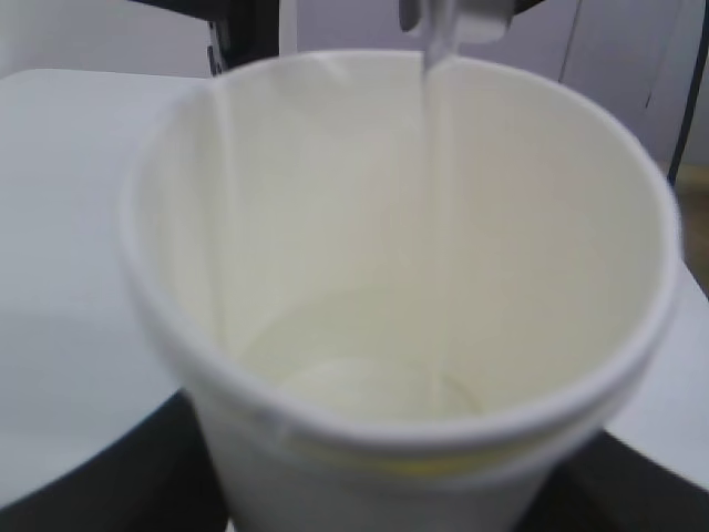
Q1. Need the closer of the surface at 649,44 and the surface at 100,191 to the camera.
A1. The surface at 100,191

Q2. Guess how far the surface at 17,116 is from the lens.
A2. ~17 inches

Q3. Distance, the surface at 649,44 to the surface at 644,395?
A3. ~29 inches

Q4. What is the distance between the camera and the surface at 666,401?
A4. ~9 inches

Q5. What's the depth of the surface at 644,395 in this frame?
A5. ~9 inches

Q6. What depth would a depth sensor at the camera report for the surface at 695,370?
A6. ~10 inches

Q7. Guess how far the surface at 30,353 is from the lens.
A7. ~9 inches

